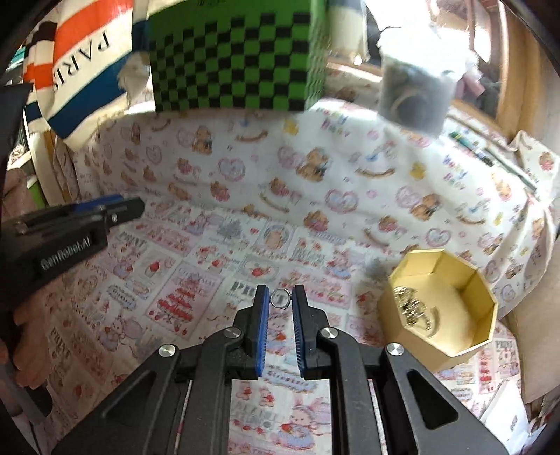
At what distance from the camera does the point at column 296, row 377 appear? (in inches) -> 5.4
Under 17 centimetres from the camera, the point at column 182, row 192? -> no
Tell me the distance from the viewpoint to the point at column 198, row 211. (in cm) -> 27.4
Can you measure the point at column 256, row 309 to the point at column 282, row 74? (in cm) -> 17.0
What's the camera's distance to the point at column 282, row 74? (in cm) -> 13.7
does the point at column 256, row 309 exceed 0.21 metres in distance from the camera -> no
